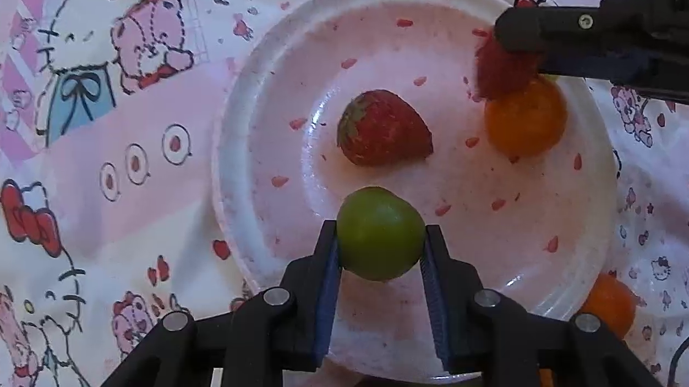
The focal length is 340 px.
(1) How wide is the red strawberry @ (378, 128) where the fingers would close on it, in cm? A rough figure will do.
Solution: 4
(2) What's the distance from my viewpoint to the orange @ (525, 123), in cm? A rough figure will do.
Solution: 15
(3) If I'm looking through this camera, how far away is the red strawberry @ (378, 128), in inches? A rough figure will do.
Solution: 5
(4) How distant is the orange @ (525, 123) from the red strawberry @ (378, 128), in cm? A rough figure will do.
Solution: 7
